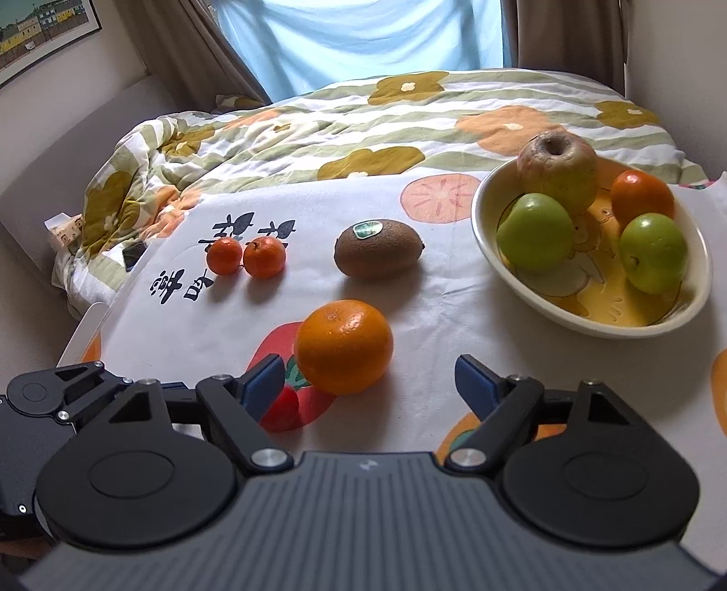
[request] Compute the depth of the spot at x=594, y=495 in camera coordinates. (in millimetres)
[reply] 39 mm
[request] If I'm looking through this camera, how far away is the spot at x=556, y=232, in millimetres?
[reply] 187 mm
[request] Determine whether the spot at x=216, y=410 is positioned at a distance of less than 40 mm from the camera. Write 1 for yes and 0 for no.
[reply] 0
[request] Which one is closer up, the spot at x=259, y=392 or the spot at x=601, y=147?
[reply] The spot at x=259, y=392
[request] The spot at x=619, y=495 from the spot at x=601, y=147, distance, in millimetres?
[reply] 836 mm
